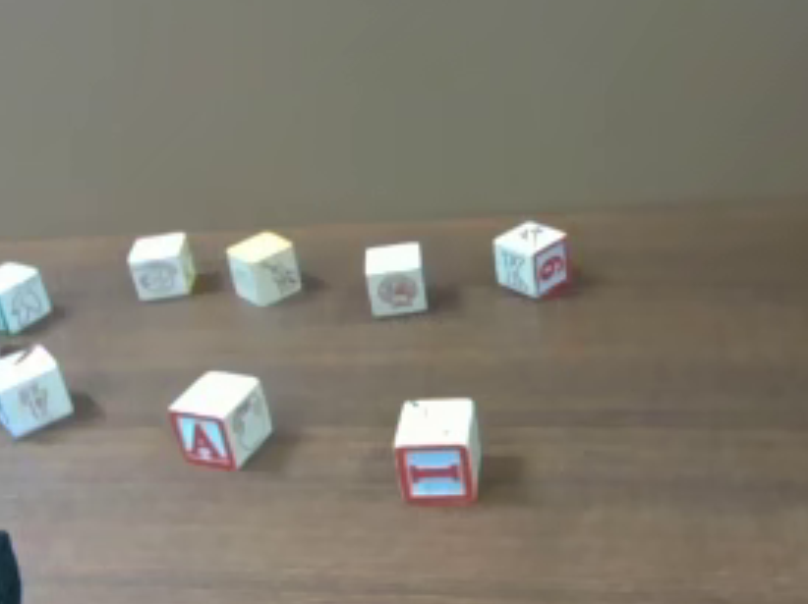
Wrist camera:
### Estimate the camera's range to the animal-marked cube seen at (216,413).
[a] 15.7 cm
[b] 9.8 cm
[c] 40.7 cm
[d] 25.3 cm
c

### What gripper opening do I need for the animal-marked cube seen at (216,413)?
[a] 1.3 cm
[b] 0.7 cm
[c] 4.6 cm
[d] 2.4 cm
c

